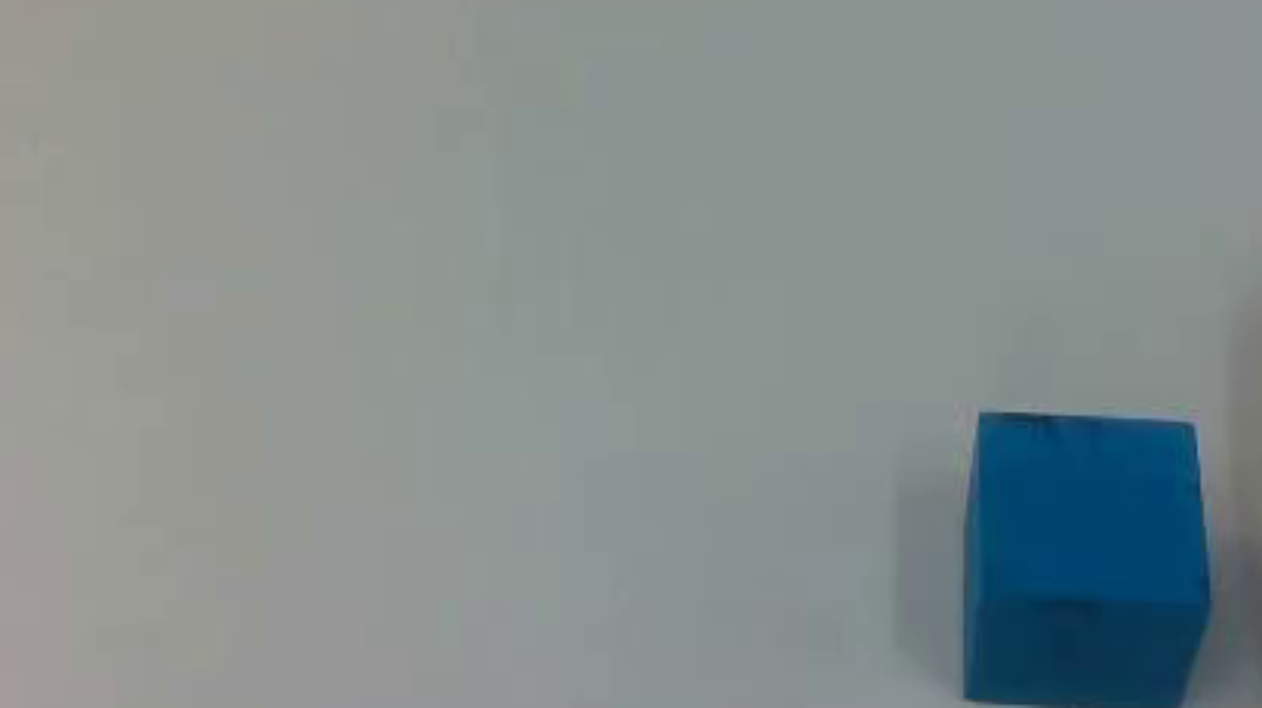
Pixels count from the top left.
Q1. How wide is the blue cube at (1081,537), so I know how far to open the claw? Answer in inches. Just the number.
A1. 2.0

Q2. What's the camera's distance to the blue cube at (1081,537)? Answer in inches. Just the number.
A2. 16.2

